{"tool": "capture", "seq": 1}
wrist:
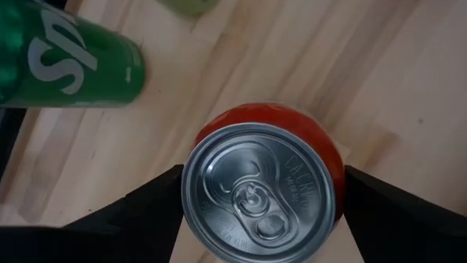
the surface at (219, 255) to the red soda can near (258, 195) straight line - 2.9 centimetres
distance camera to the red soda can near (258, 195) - 8.6 centimetres
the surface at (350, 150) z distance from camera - 19.0 centimetres
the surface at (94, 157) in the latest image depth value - 24.9 centimetres
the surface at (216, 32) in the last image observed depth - 20.8 centimetres
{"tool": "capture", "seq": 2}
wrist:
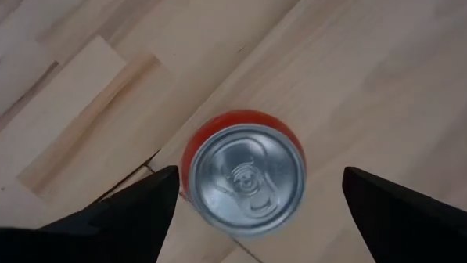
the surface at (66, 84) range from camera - 26.9 centimetres
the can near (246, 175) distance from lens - 11.8 centimetres
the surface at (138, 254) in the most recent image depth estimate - 7.3 centimetres
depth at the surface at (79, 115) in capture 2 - 27.4 centimetres
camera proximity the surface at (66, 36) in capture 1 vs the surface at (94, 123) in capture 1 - the surface at (66, 36) in capture 1
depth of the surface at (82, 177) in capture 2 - 28.2 centimetres
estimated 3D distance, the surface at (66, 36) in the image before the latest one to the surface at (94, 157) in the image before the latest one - 13.6 centimetres
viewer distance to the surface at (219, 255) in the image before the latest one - 9.4 centimetres
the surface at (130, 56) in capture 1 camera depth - 20.5 centimetres
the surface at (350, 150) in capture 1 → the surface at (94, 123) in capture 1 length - 23.1 centimetres
